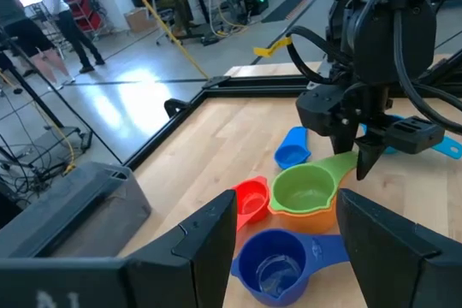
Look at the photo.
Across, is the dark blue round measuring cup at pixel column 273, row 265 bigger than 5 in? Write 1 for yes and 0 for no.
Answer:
0
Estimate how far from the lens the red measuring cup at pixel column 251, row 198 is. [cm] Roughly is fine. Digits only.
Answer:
41
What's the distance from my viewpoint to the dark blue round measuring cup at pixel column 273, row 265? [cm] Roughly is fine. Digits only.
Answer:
32
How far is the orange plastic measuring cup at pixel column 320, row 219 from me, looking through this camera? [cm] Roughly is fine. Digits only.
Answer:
32
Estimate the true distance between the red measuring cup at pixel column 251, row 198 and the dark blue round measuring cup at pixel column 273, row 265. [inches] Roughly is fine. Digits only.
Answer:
4
